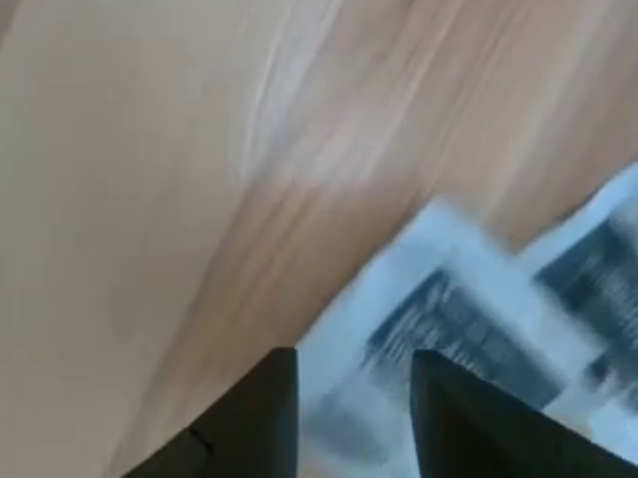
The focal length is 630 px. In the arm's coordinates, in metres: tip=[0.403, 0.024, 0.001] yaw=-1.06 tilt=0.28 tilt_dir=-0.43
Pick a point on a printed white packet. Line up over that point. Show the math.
Printed white packet: pixel (422, 311)
Going straight down, the gripper lands at: (341, 355)
Offset right in the image ≈ 0.016 m
Offset up in the image ≈ 0.008 m
Image right, in the arm's axes = (cos(yaw), sin(yaw)) = (cos(-1.06), sin(-1.06)) = (0.489, -0.872)
Image up, in the arm's axes = (-sin(yaw), cos(yaw)) = (0.872, 0.489)
Move = offset right * image right + offset up * image up = 0.016 * (0.489, -0.872) + 0.008 * (0.872, 0.489) = (0.015, -0.010) m
Target = tip + move = (0.403, 0.024) + (0.015, -0.010) = (0.418, 0.014) m
Length of the move = sqrt(0.015^2 + (-0.010)^2) = 0.018 m
Lined up already (within 0.02 m)? 0.018 < 0.02, so yes
